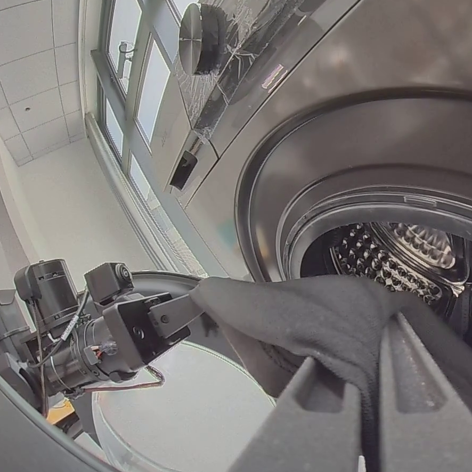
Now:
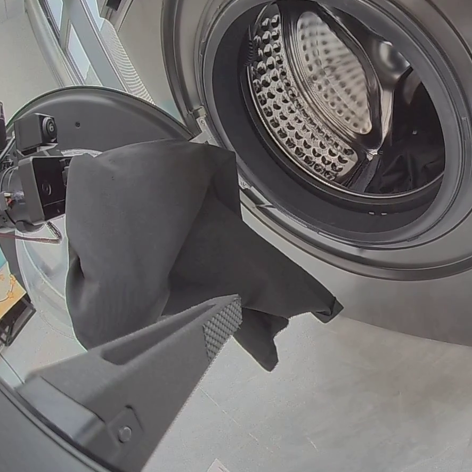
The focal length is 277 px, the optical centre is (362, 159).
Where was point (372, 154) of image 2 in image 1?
[458, 288]
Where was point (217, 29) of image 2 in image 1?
[303, 235]
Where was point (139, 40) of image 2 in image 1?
[211, 223]
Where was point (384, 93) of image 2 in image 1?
hidden
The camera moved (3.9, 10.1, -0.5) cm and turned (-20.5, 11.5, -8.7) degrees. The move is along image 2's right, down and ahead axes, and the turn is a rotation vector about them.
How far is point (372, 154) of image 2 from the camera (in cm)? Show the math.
Same point in image 1: (458, 288)
Lens distortion: too large to triangulate
Depth by eye ≈ 66.5 cm
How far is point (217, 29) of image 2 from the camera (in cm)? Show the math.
Same point in image 1: (303, 235)
Lens distortion: too large to triangulate
Depth by eye ≈ 24.4 cm
